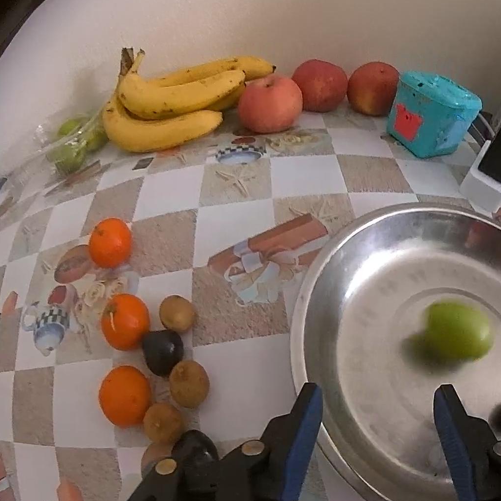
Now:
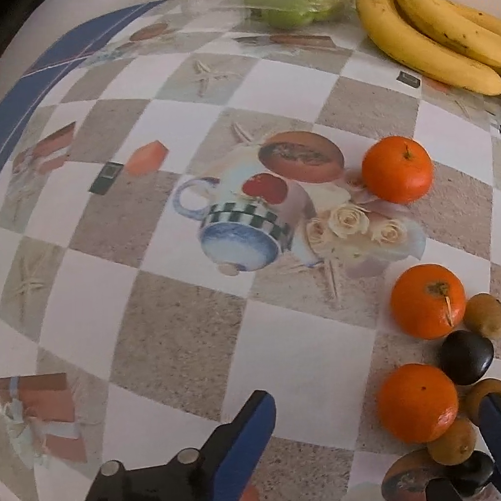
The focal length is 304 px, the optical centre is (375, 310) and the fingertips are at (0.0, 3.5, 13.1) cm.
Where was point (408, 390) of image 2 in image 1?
[105, 386]
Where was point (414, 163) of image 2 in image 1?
[105, 235]
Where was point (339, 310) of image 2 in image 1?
[93, 353]
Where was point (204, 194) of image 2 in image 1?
[33, 313]
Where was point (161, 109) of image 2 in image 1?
[11, 269]
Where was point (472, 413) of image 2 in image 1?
[176, 398]
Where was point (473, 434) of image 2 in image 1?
[177, 415]
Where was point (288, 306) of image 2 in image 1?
[70, 362]
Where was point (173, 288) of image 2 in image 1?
[27, 374]
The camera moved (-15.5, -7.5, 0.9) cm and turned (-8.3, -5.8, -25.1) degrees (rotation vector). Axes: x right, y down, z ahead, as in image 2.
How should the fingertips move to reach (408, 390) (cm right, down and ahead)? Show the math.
Same point in image 1: (105, 386)
Lens distortion: too large to triangulate
Depth ≈ 12.3 cm
Right of the camera = (x - centre x) * depth / focal length = (408 - 375) * 12.3 / 304 = 1.3 cm
Down from the camera = (y - centre y) * depth / focal length = (390 - 310) * 12.3 / 304 = 3.2 cm
From the fingertips = (right, down, depth) - fingertips = (1.3, 3.2, 12.3) - (0.0, 3.5, 13.1) = (1.3, -0.3, -0.8) cm
Is that point where the fingertips would close? yes
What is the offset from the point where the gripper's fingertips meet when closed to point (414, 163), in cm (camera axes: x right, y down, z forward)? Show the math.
Same point in image 1: (105, 235)
Lens distortion: too large to triangulate
Depth ≈ 14.2 cm
Right of the camera ≈ 2.0 cm
Down from the camera ≈ -7.6 cm
From the fingertips = (right, down, depth) - fingertips = (2.0, -7.6, 14.2) - (0.0, 3.5, 13.1) = (2.0, -11.1, 1.1) cm
Is that point where the fingertips would close? no
